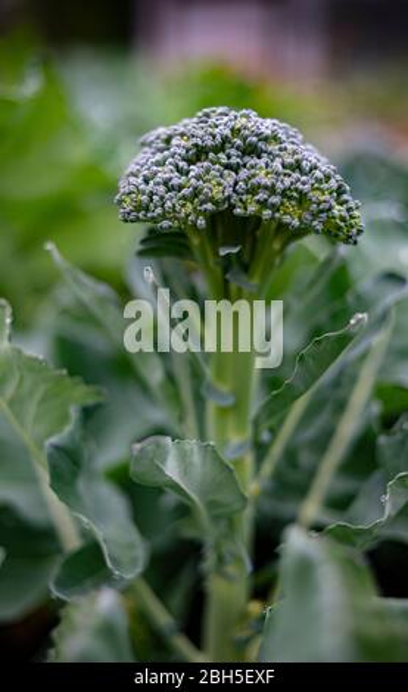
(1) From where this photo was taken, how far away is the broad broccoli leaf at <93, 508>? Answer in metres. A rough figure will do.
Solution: 0.56 metres.
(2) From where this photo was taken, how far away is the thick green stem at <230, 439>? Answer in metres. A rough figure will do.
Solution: 0.55 metres.
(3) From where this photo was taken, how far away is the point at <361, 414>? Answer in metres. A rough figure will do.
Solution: 0.61 metres.
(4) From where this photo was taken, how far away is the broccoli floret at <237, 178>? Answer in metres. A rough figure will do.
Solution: 0.49 metres.
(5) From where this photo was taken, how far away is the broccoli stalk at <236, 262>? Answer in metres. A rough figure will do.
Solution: 0.52 metres.
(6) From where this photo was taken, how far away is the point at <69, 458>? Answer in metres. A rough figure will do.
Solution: 0.53 metres.
